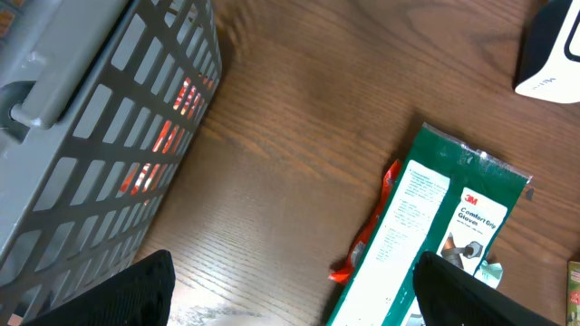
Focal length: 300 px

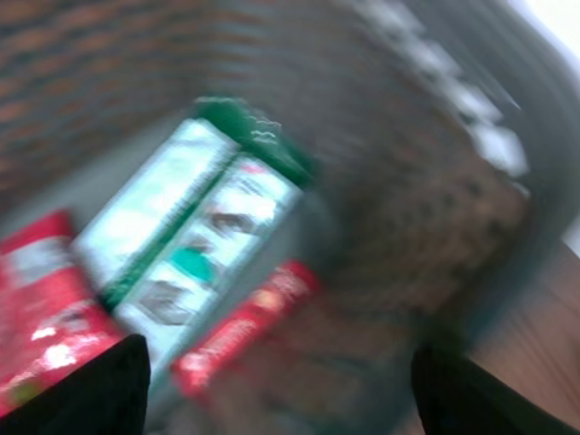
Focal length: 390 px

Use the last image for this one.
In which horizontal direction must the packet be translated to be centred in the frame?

right

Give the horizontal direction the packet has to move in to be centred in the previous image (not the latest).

left

